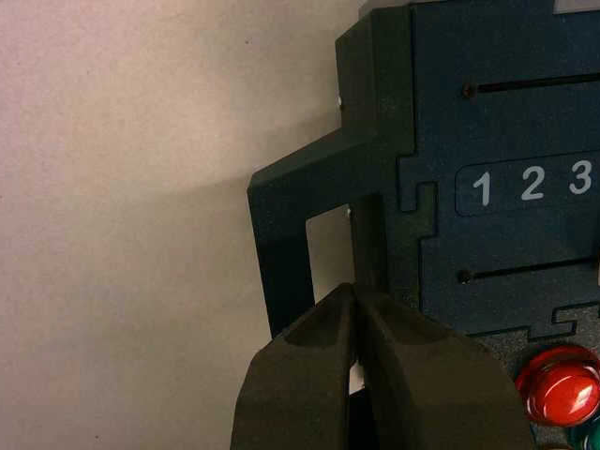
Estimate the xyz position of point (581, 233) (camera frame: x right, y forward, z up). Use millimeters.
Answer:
(84, 115, -3)

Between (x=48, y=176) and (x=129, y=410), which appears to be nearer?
(x=48, y=176)

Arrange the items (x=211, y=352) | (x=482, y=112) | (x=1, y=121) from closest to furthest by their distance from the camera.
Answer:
(x=482, y=112), (x=1, y=121), (x=211, y=352)

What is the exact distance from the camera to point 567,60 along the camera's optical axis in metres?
0.098

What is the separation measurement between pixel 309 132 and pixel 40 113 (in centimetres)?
11.6

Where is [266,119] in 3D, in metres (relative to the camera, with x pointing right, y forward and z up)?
(-0.015, 0.185, 0.048)

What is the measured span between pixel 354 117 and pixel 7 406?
0.250m

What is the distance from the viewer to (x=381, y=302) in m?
0.096

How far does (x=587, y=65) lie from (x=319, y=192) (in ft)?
0.250

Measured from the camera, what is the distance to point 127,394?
0.765 ft

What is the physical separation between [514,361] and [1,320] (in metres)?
0.238

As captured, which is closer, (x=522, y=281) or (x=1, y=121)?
(x=522, y=281)

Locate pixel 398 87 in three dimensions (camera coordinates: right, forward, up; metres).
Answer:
(0.025, 0.099, 0.034)

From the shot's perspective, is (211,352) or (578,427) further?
(211,352)

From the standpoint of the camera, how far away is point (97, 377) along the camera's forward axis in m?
0.229

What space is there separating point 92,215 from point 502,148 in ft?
0.585

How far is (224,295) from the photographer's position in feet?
0.705

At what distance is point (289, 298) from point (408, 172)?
0.161 feet

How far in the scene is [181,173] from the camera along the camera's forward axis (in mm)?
192

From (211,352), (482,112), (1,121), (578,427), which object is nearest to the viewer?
(482,112)

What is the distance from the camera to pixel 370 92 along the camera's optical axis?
102 millimetres

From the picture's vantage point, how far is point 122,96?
18.0 centimetres

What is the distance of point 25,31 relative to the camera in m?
0.170
